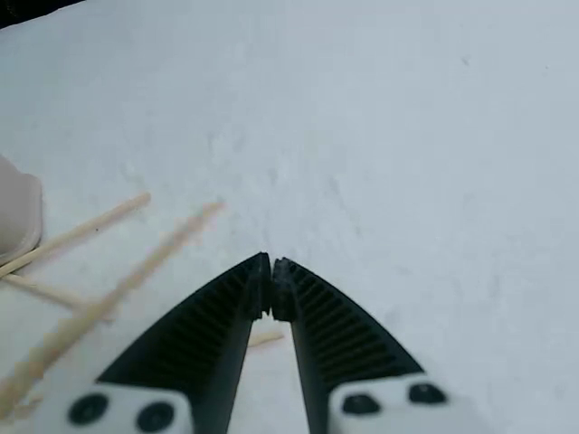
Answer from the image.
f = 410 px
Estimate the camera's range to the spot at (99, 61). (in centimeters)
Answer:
35.5 cm
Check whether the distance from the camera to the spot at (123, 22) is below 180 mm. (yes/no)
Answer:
no
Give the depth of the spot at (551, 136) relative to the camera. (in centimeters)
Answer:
27.2 cm
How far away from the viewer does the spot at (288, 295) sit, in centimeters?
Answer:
12.2 cm
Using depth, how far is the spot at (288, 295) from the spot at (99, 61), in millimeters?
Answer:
329 mm
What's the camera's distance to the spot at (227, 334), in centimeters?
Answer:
10.0 cm
